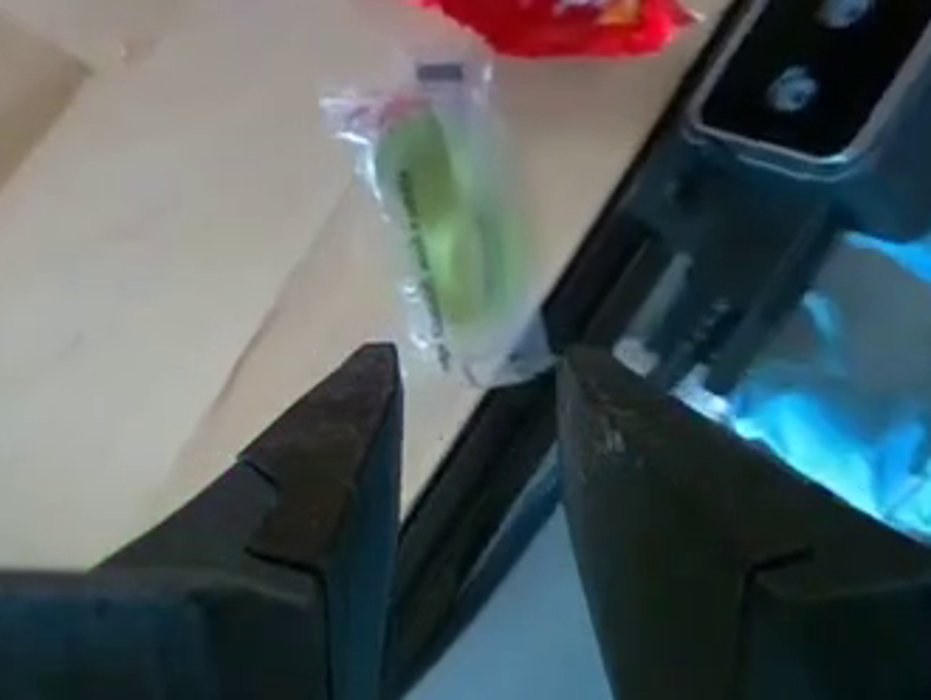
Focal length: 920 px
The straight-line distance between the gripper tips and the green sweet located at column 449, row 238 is 8 cm.
